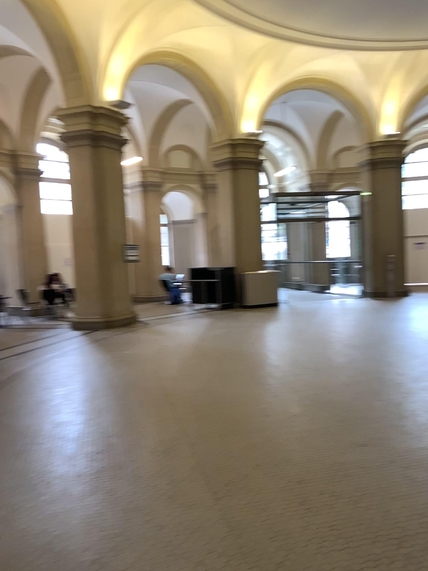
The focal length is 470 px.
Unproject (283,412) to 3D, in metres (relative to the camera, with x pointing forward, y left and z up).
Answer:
(4.21, -0.61, -1.14)

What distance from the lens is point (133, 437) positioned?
3793 mm

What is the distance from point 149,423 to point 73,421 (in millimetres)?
700

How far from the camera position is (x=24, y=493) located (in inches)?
116

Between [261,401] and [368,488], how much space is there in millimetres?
1783

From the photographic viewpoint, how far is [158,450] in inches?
138

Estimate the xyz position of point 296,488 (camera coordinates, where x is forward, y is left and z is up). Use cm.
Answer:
(285, -49, -123)

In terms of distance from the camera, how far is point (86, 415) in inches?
172

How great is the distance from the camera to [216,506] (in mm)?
2689

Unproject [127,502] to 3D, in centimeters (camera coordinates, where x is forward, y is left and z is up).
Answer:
(279, 52, -128)

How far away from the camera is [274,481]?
2.94m

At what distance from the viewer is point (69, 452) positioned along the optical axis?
3.55m

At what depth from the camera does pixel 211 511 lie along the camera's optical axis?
2646 mm

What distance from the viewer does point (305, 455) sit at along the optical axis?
331cm
